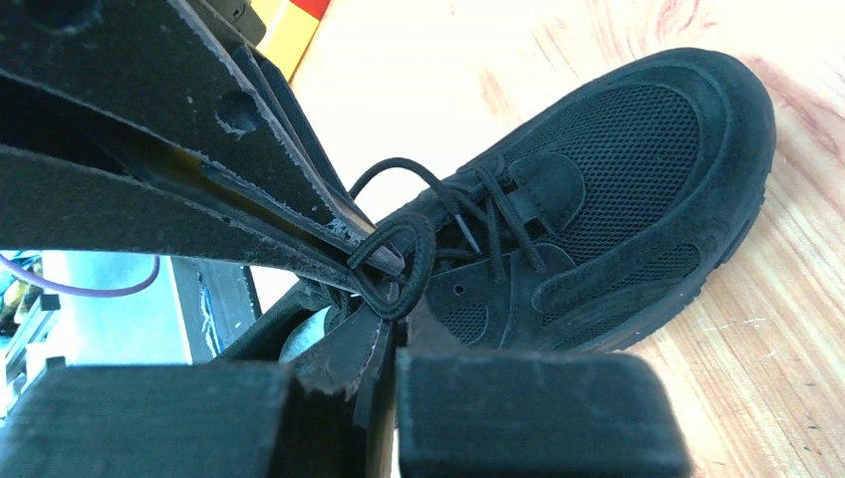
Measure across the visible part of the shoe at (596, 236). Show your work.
Actual size ~ 10.5 cm
Edges: (546, 109), (638, 340)
Size in the image = sqrt((638 - 546)**2 + (340 - 109)**2) = 249 px
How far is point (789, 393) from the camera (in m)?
0.165
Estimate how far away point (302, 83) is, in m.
0.359
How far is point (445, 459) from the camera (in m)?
0.030
